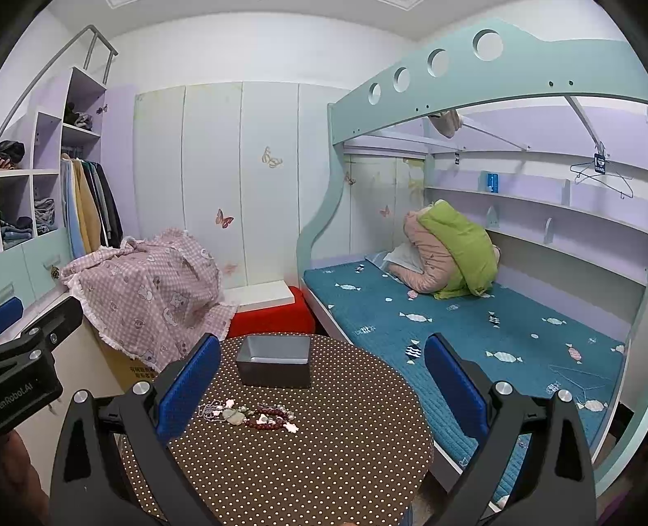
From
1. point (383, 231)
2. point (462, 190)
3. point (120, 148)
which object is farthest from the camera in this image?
point (383, 231)

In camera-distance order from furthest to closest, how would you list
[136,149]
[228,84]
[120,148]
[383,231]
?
[383,231], [228,84], [136,149], [120,148]

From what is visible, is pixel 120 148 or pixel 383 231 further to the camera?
pixel 383 231

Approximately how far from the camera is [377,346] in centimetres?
100.6

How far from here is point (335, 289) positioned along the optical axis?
1557mm

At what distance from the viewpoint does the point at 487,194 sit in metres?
1.329

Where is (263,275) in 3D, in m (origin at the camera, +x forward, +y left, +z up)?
(1.781, 0.435, -0.089)

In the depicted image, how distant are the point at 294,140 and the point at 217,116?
1.848 feet

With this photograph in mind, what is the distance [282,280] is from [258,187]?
683 mm

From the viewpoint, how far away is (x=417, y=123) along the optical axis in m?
1.824

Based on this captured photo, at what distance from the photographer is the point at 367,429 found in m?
0.352

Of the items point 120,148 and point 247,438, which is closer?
point 247,438

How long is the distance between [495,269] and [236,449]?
1526 mm

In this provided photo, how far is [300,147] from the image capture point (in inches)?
63.33

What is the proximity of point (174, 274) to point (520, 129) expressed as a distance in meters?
2.127

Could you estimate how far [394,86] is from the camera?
0.885 meters

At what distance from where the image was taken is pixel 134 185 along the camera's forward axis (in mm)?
1273

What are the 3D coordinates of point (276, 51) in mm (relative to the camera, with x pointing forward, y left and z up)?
(1325, 344, 1530)

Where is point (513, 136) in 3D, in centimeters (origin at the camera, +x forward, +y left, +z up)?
(111.6, -121.1, 80.6)

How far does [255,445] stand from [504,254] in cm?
175.4

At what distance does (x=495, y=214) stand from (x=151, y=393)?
5.937 ft

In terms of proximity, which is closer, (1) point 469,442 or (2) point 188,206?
(1) point 469,442

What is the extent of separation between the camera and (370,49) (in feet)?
5.008
